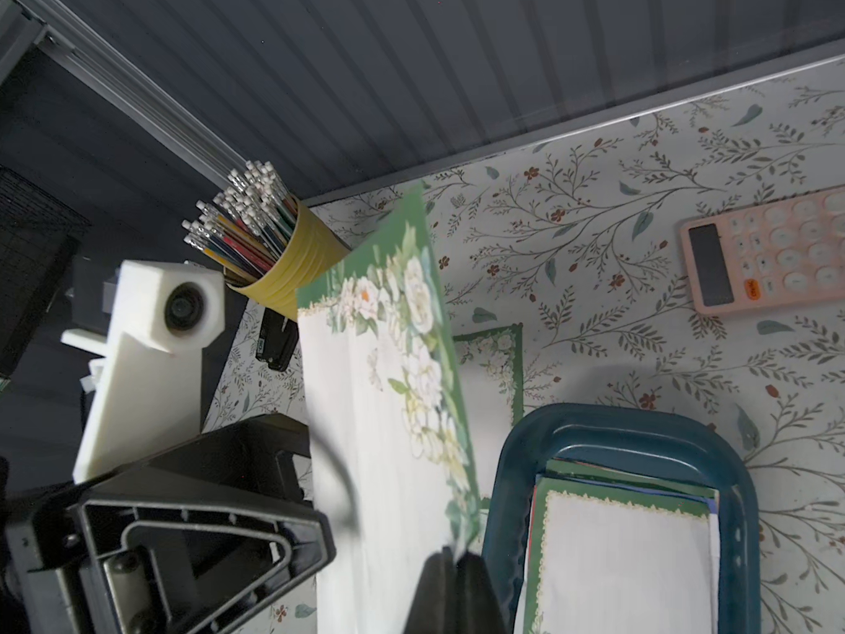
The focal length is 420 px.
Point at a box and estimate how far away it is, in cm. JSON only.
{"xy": [622, 426], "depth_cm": 30.8}
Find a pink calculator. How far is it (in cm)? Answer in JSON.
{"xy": [802, 252], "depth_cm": 32.3}
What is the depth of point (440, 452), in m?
0.099
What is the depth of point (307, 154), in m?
0.677
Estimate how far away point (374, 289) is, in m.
0.123
